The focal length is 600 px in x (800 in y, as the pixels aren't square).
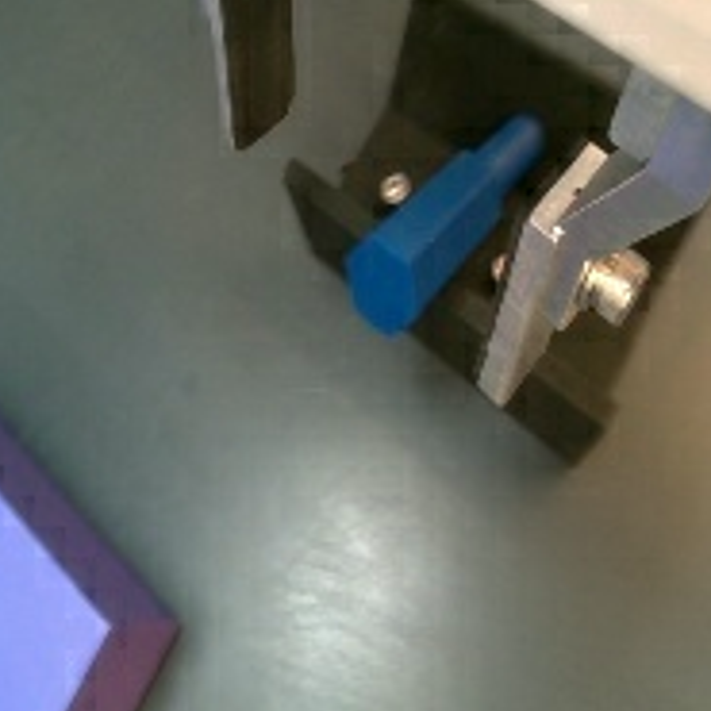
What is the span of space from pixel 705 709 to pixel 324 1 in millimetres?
258

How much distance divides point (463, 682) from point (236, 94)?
0.523ft

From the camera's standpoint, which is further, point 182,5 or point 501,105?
point 182,5

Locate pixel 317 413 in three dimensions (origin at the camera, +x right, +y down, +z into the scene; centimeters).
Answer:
(-1.5, 1.7, 23.6)

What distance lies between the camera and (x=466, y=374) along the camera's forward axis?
224mm

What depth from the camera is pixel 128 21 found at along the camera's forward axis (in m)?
0.30

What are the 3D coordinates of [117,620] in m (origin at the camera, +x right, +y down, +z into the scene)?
(-0.073, 0.061, 0.181)

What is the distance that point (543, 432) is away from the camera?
0.21 m

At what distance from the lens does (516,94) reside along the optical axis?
0.22 m

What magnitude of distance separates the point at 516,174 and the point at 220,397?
0.13m

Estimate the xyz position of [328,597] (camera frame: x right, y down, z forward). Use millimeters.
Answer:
(-10, 66, 220)

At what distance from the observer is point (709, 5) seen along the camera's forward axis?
6.2 cm

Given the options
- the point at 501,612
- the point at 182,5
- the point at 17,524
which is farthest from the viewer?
the point at 182,5

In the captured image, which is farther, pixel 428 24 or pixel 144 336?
pixel 144 336

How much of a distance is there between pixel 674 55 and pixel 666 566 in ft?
0.58

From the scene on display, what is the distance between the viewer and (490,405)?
227 mm

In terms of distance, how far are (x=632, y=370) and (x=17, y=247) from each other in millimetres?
269

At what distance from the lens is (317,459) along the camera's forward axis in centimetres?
23.2

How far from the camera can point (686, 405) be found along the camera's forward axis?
216mm

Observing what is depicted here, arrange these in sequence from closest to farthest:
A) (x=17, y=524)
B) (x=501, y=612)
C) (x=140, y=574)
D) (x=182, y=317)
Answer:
1. (x=17, y=524)
2. (x=501, y=612)
3. (x=140, y=574)
4. (x=182, y=317)

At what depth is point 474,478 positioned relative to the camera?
0.728 feet

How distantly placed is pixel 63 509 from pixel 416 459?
0.445 feet

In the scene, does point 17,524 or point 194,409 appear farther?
point 194,409
